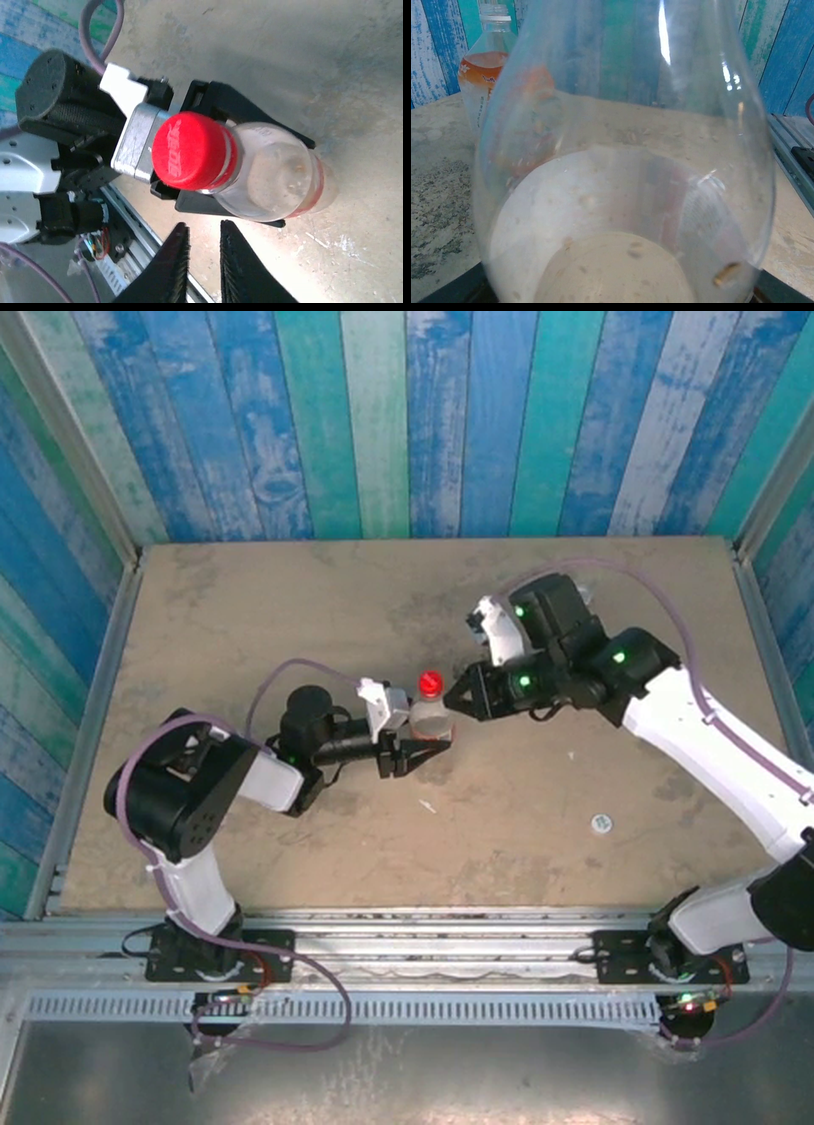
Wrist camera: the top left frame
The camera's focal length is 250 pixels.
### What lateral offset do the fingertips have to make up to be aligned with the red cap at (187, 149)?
Left 0.007m.

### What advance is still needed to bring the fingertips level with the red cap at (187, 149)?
0.008m.

